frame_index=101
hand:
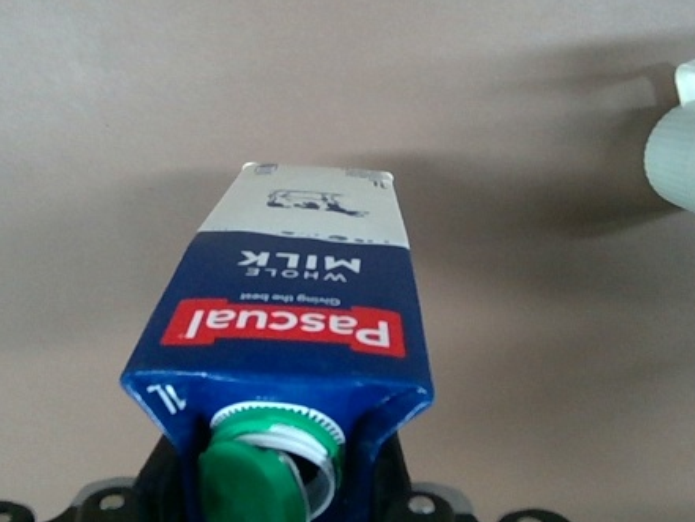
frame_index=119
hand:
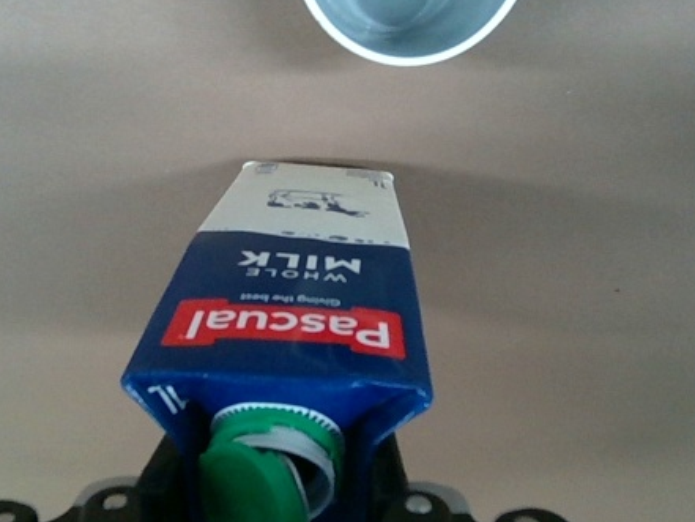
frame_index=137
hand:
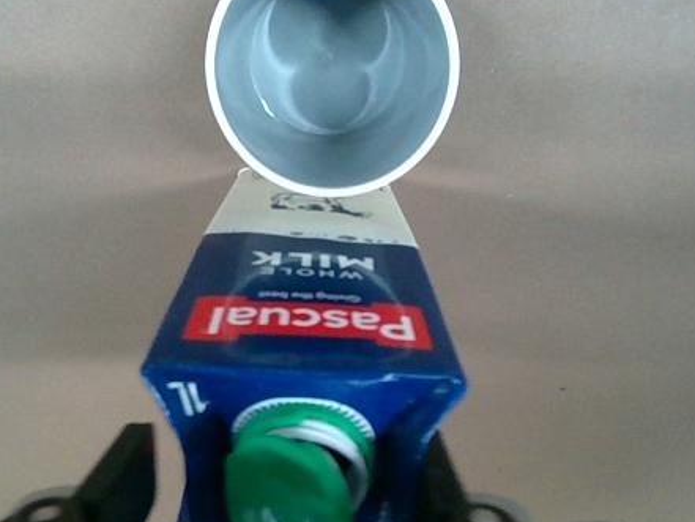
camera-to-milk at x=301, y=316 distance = 14.3 centimetres
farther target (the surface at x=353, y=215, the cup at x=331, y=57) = The cup at x=331, y=57
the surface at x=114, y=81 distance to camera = 28.2 centimetres
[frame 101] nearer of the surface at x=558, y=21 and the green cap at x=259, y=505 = The green cap at x=259, y=505
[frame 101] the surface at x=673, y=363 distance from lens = 48.3 centimetres
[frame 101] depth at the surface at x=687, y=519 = 52.6 centimetres
